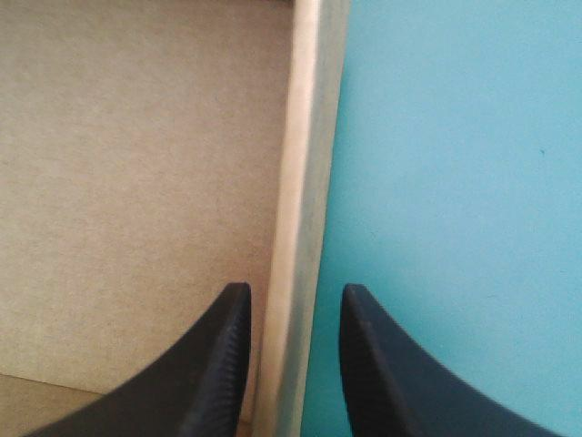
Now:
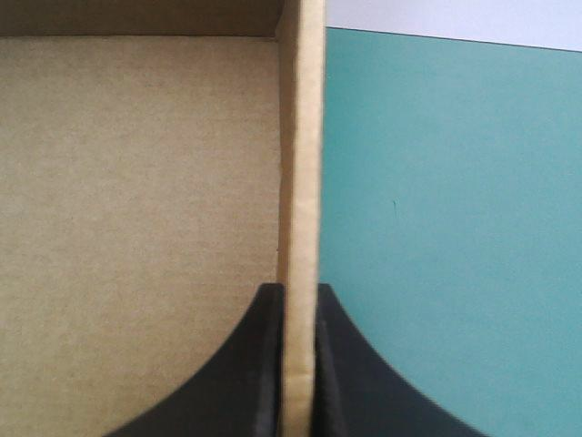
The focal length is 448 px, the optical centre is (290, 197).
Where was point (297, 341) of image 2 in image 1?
moved
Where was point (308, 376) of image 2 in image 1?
moved
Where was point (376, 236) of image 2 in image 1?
[482, 225]
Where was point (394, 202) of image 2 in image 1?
[523, 146]
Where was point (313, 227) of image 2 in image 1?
moved
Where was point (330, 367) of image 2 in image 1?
on the gripper
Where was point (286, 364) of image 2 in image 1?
moved
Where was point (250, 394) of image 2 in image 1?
on the gripper
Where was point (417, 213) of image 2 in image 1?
[576, 174]
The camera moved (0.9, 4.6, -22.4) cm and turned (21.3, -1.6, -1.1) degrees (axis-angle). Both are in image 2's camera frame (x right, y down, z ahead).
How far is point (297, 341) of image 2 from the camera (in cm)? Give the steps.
In image 1: it moved, so can't triangulate
Depth ~ 8.9 cm
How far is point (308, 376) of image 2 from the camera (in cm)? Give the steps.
In image 1: it moved, so can't triangulate
Depth ~ 8.8 cm
